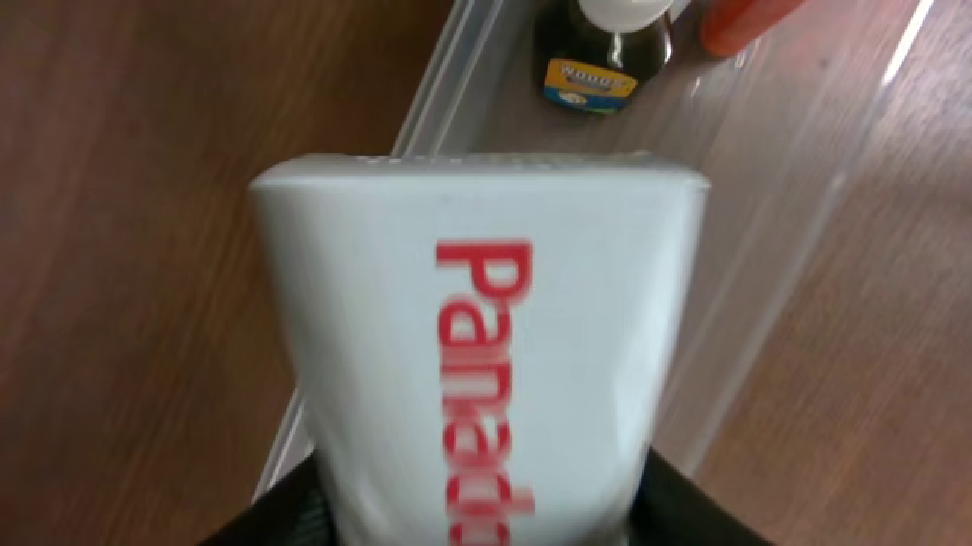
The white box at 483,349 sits 4.3 centimeters from the gripper's fingertips.
